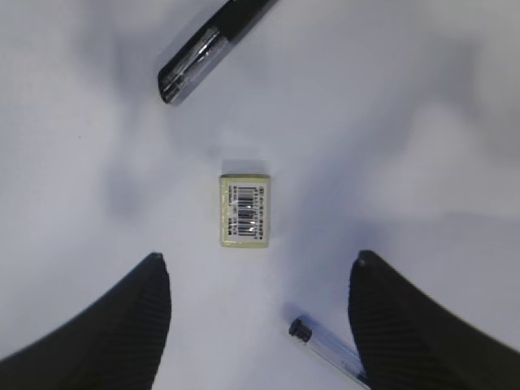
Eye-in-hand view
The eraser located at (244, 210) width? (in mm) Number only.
22

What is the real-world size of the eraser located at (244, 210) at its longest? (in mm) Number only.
32

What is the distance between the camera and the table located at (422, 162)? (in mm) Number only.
176

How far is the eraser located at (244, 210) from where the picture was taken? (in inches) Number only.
6.8

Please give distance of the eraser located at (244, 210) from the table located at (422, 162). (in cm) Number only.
8.1

